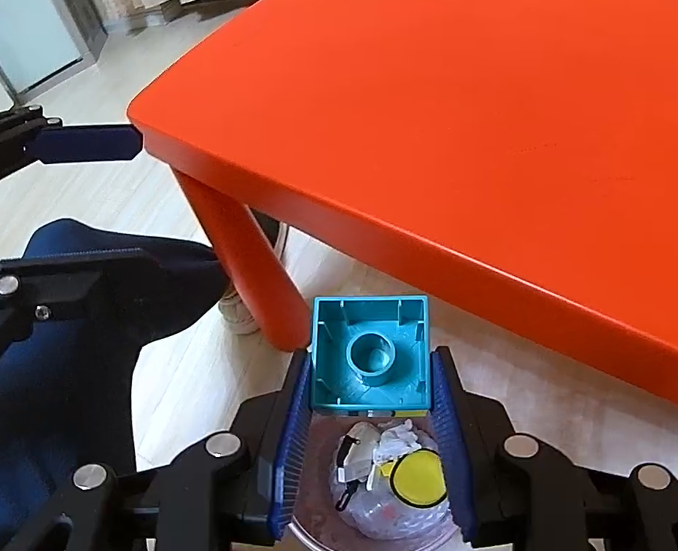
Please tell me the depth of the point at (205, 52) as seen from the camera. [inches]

15.1

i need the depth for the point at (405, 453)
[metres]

0.533

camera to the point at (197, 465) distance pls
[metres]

0.074

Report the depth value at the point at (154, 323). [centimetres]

45.3

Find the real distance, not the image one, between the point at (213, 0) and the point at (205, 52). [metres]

1.563

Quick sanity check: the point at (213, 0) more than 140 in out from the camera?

no

